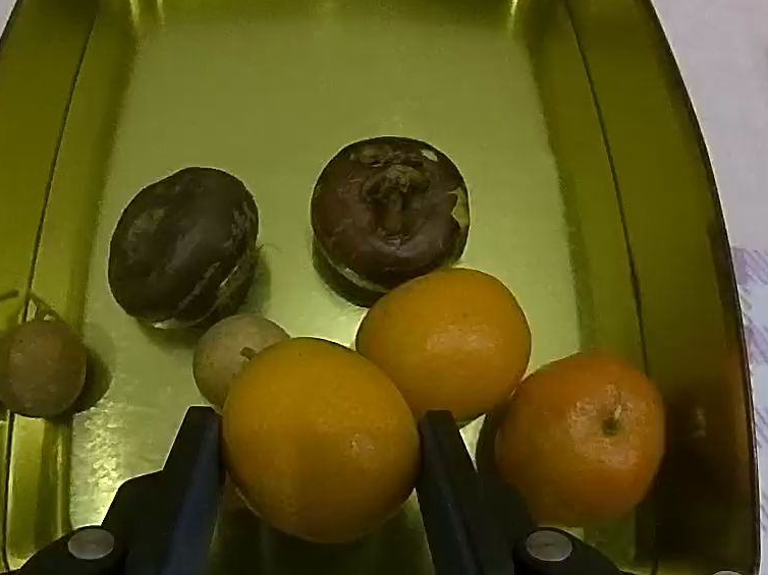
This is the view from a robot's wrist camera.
Q: In the camera's image, would moving the smooth round orange at 322,448 straight to the left head it toward the dark fruit at 186,237?
(A) no
(B) yes
A: B
Q: Which side of the dark fruit at 186,237 needs a block so the smooth round orange at 322,448 can't slide sideways into it, right or left, from the camera's view?
(A) right
(B) left
A: A
